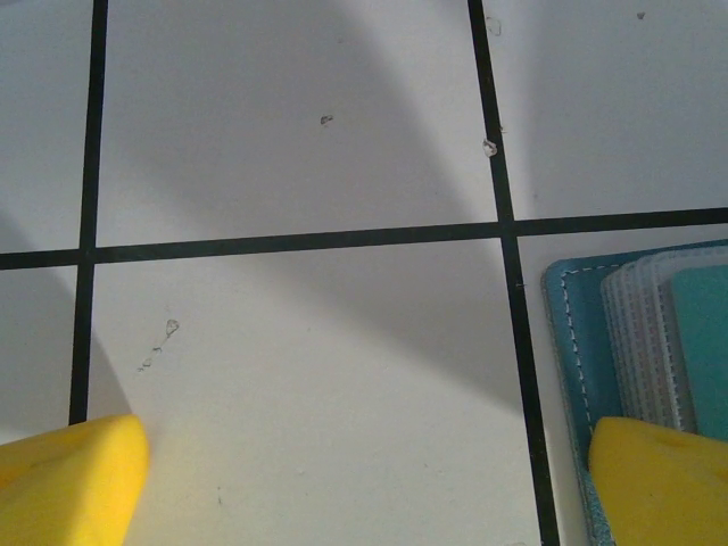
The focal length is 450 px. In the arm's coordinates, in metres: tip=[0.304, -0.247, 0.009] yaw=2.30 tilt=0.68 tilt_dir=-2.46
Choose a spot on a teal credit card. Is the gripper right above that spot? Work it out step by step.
Teal credit card: at (698, 289)
Going straight down, the gripper lands at: (367, 436)
Offset right in the image ≈ 0.066 m
Offset up in the image ≈ 0.030 m
Image right, in the arm's axes = (cos(yaw), sin(yaw)) = (cos(2.30), sin(2.30)) = (-0.666, 0.746)
Image up, in the arm's axes = (-sin(yaw), cos(yaw)) = (-0.746, -0.666)
Move = offset right × image right + offset up × image up = 0.066 × (-0.666, 0.746) + 0.030 × (-0.746, -0.666) = (-0.066, 0.029) m
Goal = tip + move = (0.304, -0.247) + (-0.066, 0.029) = (0.238, -0.218) m
Distance to move = √((-0.066)² + 0.029²) = 0.072 m
Lined up (within 0.02 m)? 0.072 ≥ 0.02, so no
